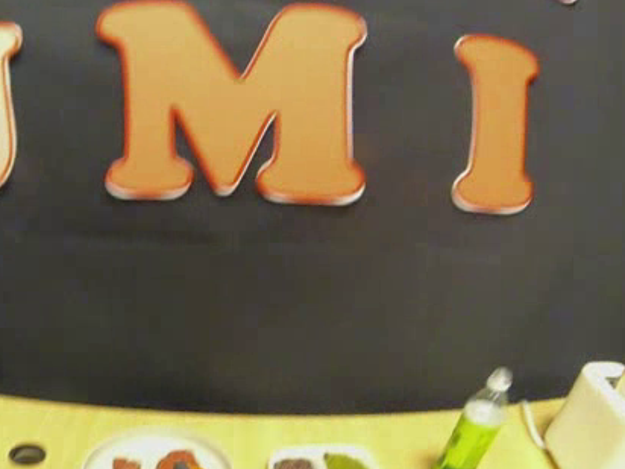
| the round plate located at [147, 454] depth from viewpoint | 54.0 cm |
| the round plate located at [147, 454] → the surface at [410, 349] length | 47.9 cm |
| closest to lens, the surface at [410, 349] or the surface at [298, 254] | the surface at [298, 254] |
